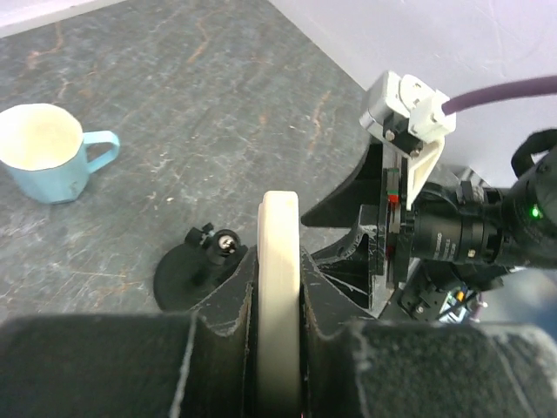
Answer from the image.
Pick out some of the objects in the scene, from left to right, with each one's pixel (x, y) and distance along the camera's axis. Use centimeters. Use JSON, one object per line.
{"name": "light blue mug", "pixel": [43, 147], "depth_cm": 35.1}
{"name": "black suction cup mount", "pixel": [194, 268], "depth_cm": 44.5}

